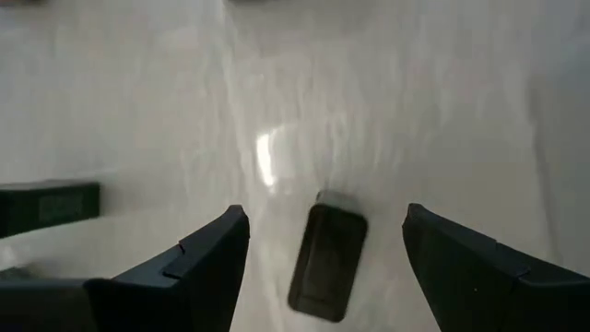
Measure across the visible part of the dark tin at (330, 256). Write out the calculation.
Real size ≈ 4.0 cm
Edge pixels: (301, 249), (358, 264)
Size in the image = √((358 - 301)² + (264 - 249)²) = 59 px
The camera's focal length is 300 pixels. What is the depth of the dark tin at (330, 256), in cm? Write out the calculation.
Depth = focal length · real size / size in the image = 300 · 4.0 / 59 = 20.3 cm
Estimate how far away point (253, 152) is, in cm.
23.6
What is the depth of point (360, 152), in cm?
22.6
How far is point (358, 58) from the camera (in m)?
0.225
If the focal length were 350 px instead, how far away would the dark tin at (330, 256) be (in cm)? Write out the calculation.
Depth = focal length · real size / size in the image = 350 · 4.0 / 59 = 23.7 cm
